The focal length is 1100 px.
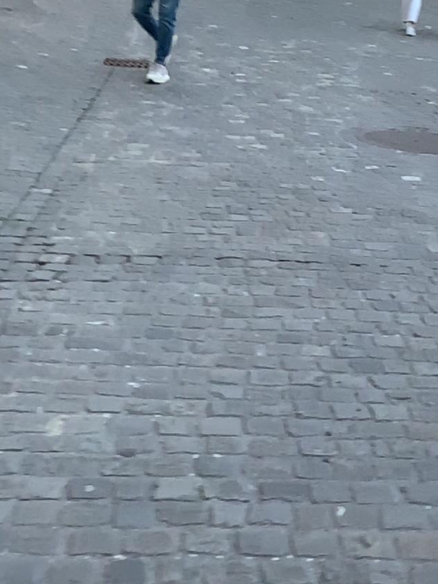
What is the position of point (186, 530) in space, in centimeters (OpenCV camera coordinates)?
(-6, 48, 229)

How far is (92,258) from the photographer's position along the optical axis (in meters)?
3.98

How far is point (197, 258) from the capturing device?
13.2 ft

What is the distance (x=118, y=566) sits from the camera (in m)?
2.16

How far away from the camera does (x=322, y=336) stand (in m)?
3.34

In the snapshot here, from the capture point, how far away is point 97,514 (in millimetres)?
2339

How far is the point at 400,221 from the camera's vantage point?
4588 millimetres

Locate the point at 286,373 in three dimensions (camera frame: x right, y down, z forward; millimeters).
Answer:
(187, 226, 3071)

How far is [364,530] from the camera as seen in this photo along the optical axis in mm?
2309

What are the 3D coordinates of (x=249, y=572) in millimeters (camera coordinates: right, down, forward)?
(60, 535, 2155)

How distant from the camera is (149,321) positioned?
342 centimetres

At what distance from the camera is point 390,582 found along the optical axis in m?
2.13
